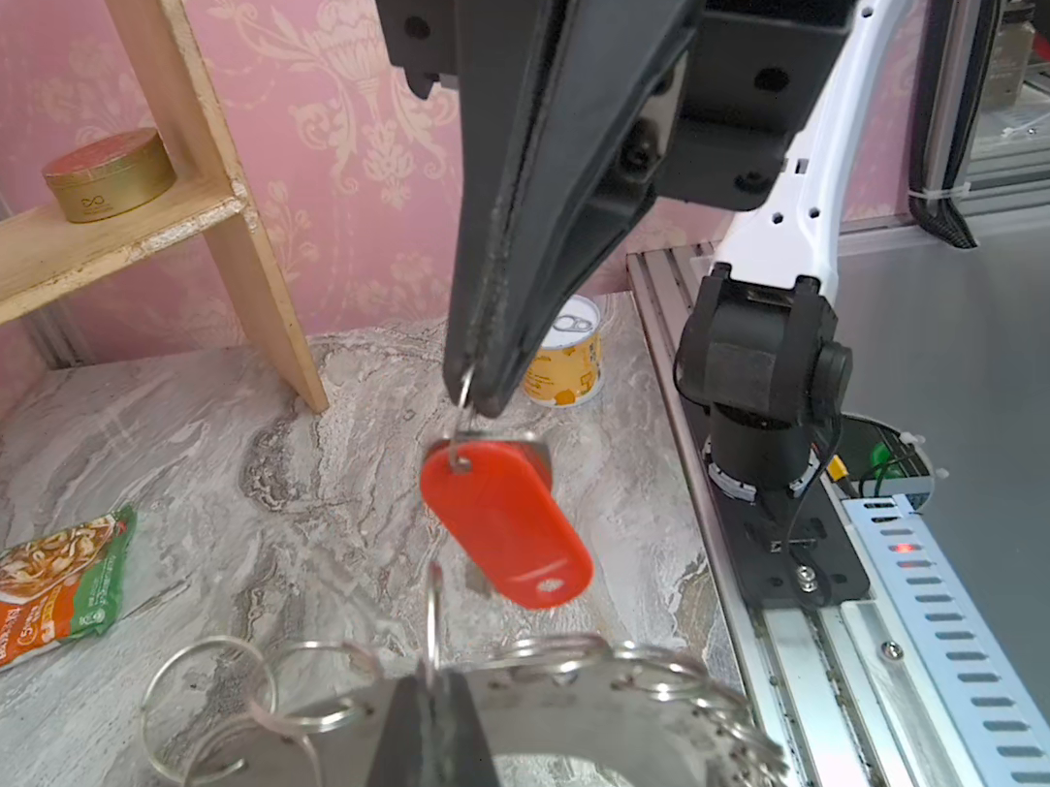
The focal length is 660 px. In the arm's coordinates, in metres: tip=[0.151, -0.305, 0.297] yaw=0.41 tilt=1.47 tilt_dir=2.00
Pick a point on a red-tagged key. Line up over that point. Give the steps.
Red-tagged key: at (484, 491)
Where the gripper would land: below the image
Offset right in the image: about 0.011 m
Offset up in the image: about 0.036 m
Image right, in the arm's axes = (cos(yaw), sin(yaw)) = (cos(0.41), sin(0.41)) = (0.917, 0.399)
Image up, in the arm's axes = (-sin(yaw), cos(yaw)) = (-0.399, 0.917)
Move = offset right * image right + offset up * image up = 0.011 * (0.917, 0.399) + 0.036 * (-0.399, 0.917) = (-0.004, 0.037) m
Goal = tip + move = (0.151, -0.305) + (-0.004, 0.037) = (0.147, -0.268) m
Distance to move = sqrt((-0.004)^2 + 0.037^2) = 0.037 m
Lined up to begin with (within 0.02 m)? 0.037 >= 0.02, so no
